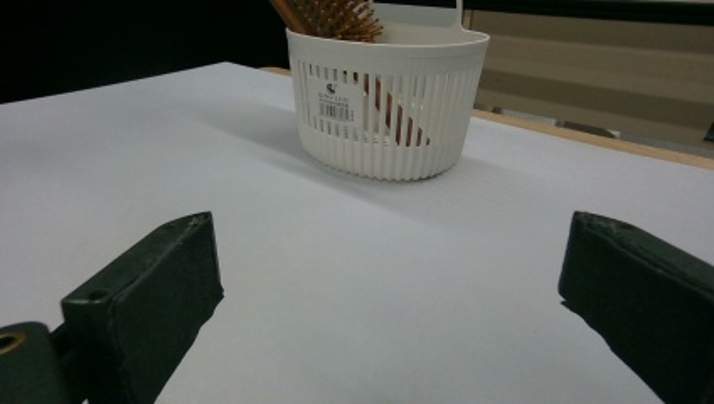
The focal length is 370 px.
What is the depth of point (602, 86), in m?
1.183
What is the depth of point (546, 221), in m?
0.252
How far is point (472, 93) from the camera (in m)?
0.280
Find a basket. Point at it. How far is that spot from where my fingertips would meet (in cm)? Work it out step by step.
Where the fingertips would meet: pixel (384, 229), depth ≈ 11.2 cm
Basket: pixel (384, 93), depth ≈ 25.0 cm
Forward = object depth − fingertip depth = 25.0 − 11.2 = 13.8 cm
Right of the fingertips ≈ 1.1 cm
Down from the fingertips ≈ -8.3 cm
Total distance = √(forward² + right² + down²) = √(13.8² + 1.1² + (-8.3)²) = 16.1 cm
